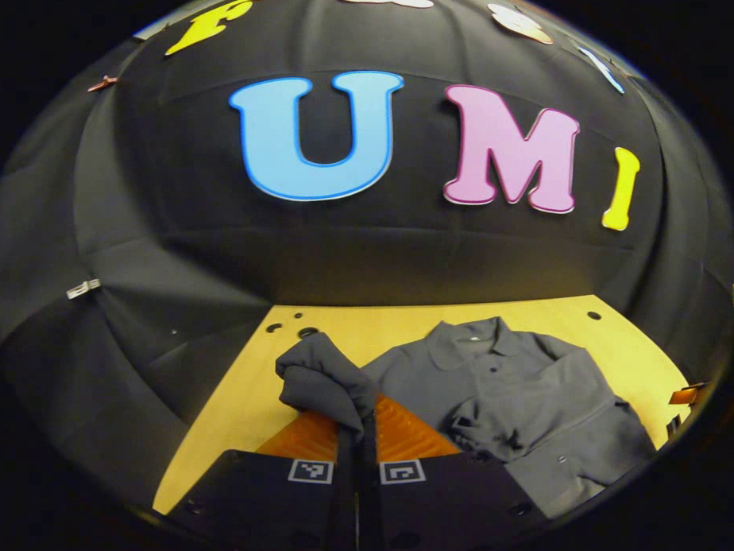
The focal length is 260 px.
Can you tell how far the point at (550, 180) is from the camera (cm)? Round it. 44 centimeters
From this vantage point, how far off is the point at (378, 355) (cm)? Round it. 50 centimeters
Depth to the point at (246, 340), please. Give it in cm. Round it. 66 centimeters
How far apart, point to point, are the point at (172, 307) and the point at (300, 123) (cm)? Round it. 59 centimeters
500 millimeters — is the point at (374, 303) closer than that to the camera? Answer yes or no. No
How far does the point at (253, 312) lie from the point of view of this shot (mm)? 673 millimeters
